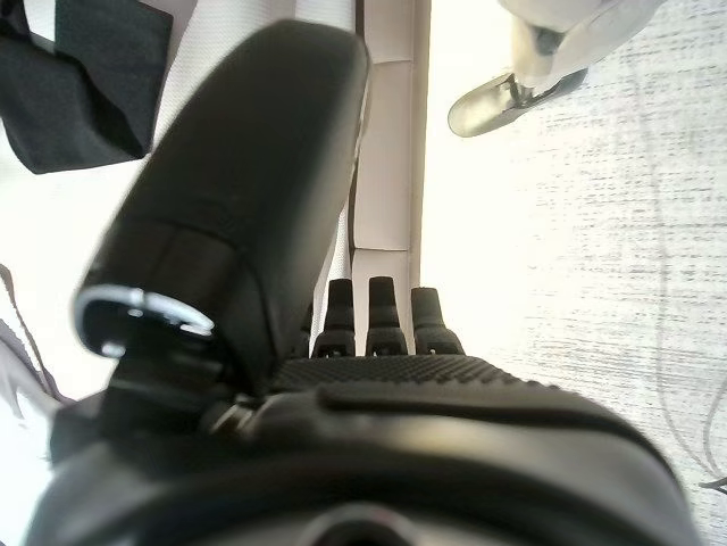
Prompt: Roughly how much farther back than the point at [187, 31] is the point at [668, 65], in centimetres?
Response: 10.3 cm.

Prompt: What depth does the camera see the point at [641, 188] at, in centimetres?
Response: 46.4 cm.

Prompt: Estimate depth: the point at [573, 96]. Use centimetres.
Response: 47.2 cm.

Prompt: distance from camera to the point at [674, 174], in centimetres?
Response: 44.4 cm.

